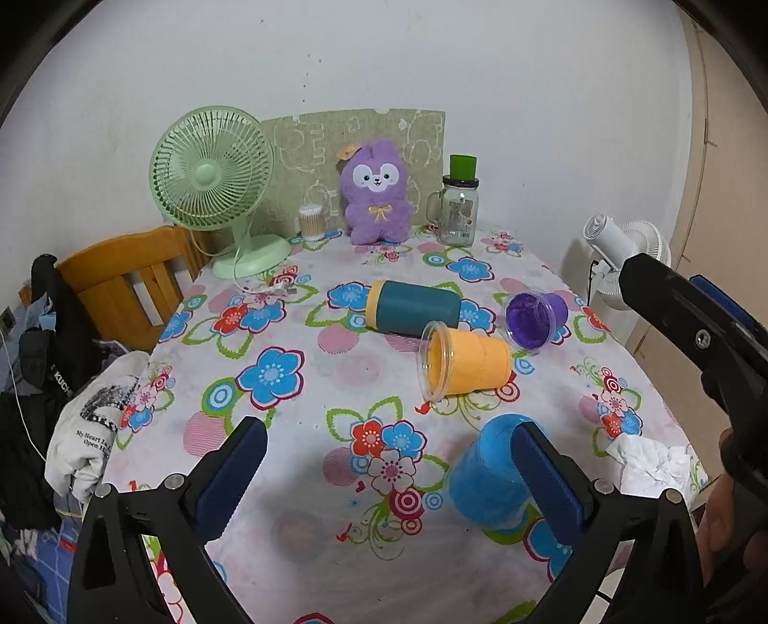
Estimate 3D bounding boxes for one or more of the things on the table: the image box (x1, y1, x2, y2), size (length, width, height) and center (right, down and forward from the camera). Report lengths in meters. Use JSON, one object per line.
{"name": "orange plastic cup", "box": [418, 321, 512, 401], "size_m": [0.096, 0.082, 0.073], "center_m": [0.076, 0.038, 0.293]}

